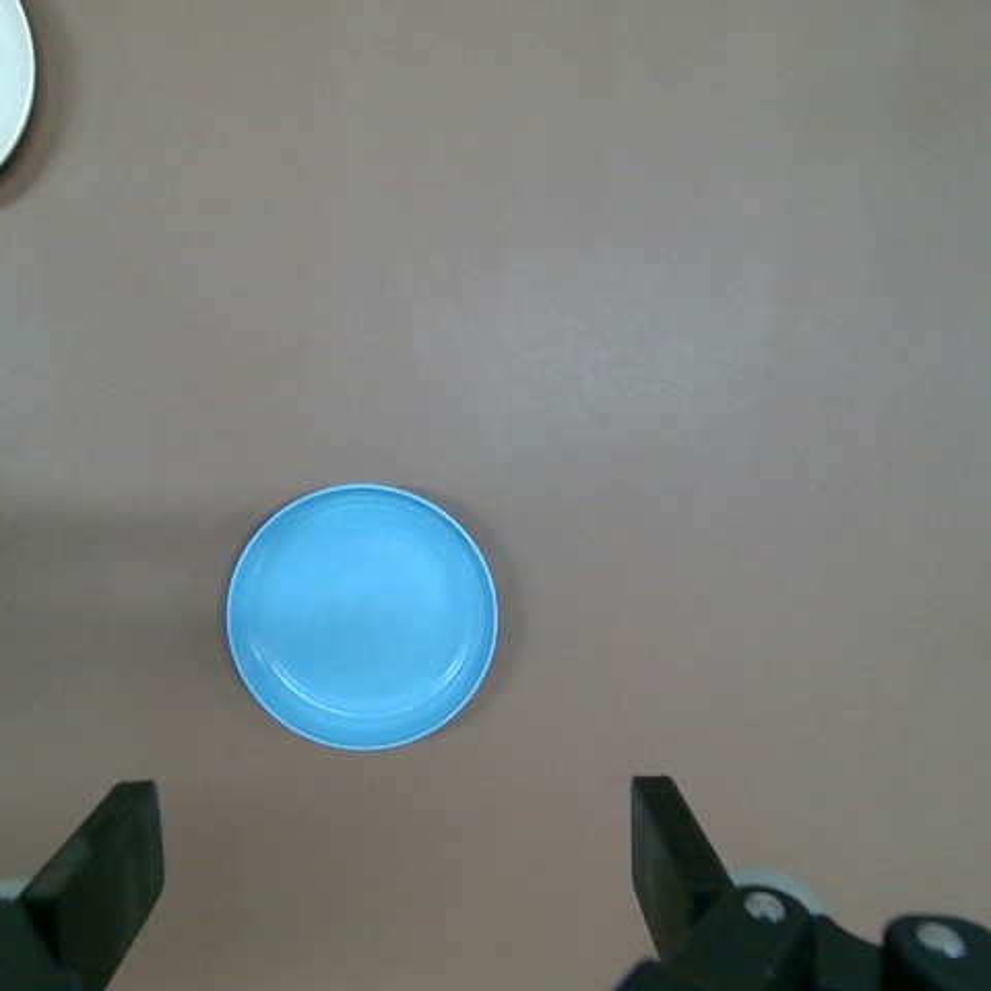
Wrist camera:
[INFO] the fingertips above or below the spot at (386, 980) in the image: Above.
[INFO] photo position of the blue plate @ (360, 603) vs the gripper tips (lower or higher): Higher.
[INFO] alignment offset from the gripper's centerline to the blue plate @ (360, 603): Left by 5.3 cm / down by 6.9 cm.
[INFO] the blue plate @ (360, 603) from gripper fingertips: 43.9 cm.
